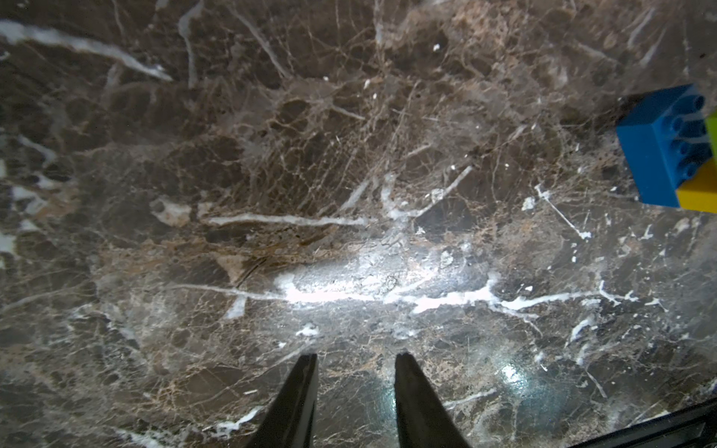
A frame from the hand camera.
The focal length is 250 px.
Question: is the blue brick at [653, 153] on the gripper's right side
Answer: yes

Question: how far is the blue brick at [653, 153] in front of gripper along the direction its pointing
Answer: 3.6 inches

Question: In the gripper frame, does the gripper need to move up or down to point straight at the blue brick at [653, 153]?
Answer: up

